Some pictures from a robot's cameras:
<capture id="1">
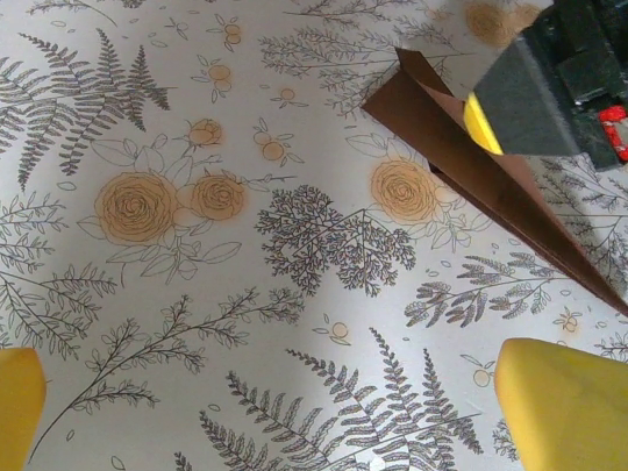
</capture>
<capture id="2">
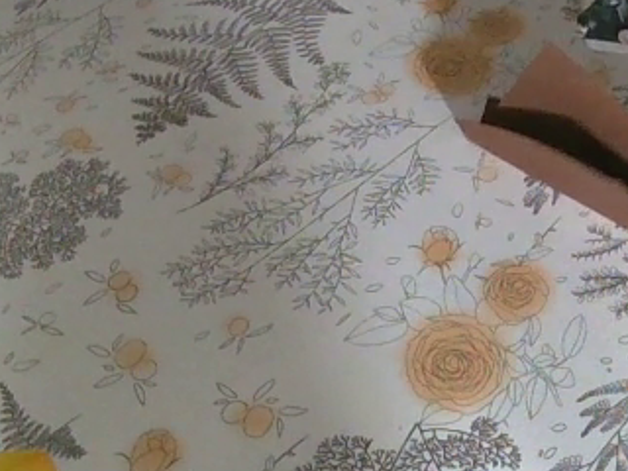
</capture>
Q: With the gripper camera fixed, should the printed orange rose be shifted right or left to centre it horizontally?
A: left
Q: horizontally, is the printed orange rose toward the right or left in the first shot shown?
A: left
